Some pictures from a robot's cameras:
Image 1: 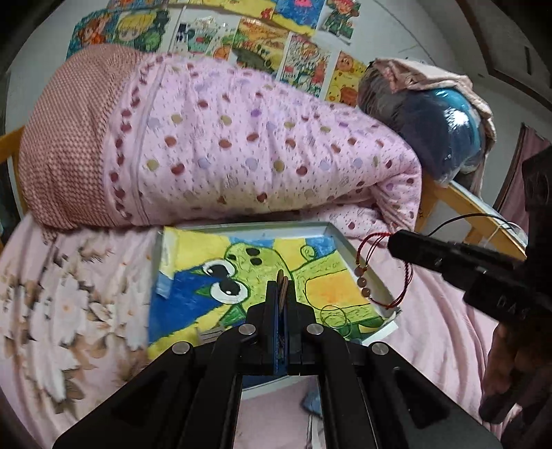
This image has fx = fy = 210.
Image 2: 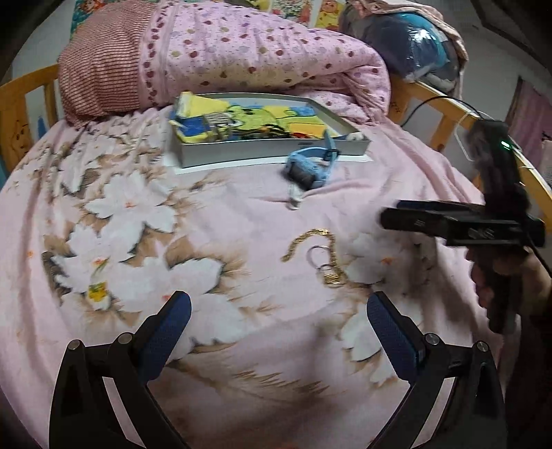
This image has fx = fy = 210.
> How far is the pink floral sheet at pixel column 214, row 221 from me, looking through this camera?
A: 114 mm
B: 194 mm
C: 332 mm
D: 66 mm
B
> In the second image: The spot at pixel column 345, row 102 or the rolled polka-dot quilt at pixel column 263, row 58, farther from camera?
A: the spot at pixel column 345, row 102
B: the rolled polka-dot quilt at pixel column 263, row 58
A
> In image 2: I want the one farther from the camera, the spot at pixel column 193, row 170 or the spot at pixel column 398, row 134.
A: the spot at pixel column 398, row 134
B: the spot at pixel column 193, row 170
A
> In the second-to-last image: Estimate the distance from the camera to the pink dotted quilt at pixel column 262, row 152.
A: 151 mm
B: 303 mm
B
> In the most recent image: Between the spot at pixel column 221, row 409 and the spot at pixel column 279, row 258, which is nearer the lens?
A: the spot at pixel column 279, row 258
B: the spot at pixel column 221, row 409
B
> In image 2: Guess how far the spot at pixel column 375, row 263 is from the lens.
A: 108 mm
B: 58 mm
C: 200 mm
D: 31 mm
C
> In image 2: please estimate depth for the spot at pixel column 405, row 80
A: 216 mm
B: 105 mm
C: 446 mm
C
